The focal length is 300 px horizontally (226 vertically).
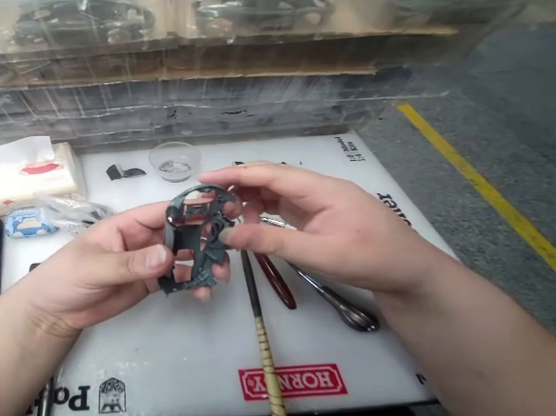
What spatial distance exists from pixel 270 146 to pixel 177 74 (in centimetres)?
23.8

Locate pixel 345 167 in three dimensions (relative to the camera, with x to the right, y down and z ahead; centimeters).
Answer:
(8.6, -7.4, 46.5)

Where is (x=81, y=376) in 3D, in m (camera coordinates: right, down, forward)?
(-0.170, 0.206, 0.257)

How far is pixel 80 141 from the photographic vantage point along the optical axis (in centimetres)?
33.4

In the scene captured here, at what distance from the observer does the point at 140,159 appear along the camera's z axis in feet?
1.263

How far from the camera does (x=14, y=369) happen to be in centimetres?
18.2

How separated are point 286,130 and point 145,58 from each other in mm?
282

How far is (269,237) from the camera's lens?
0.203 m

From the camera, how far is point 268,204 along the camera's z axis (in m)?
0.290

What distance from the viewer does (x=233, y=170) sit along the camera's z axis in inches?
8.01

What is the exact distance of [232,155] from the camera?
42.8 centimetres

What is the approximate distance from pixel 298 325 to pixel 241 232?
7.70 inches

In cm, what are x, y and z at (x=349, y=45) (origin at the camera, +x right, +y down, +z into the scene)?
(5.8, -17.5, 26.3)

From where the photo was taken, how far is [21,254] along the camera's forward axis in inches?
11.09

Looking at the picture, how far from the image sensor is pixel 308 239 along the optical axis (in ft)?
0.680
